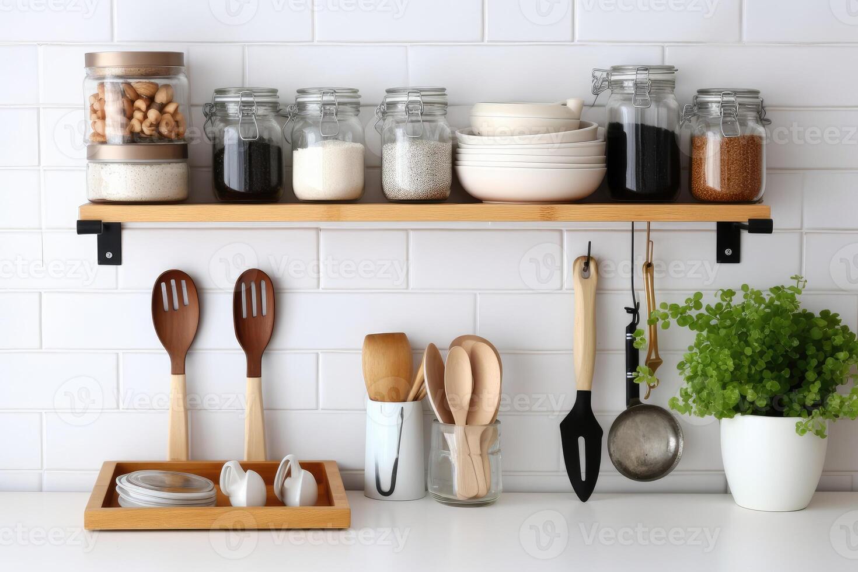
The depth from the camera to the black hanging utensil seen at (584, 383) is 5 feet.
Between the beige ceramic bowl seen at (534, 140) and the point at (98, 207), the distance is 2 feet.
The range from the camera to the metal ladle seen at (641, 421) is 5 feet.
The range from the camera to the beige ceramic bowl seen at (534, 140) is 5 feet.
